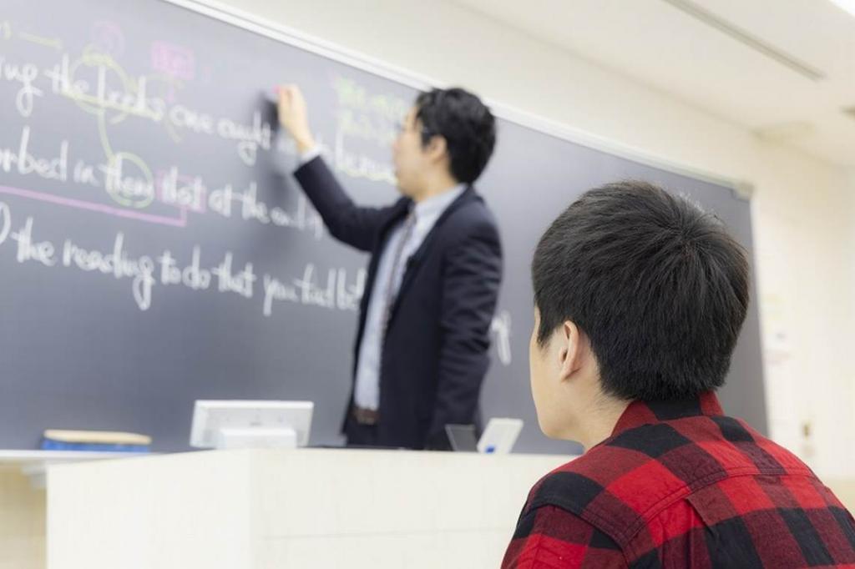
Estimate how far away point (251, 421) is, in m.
1.947
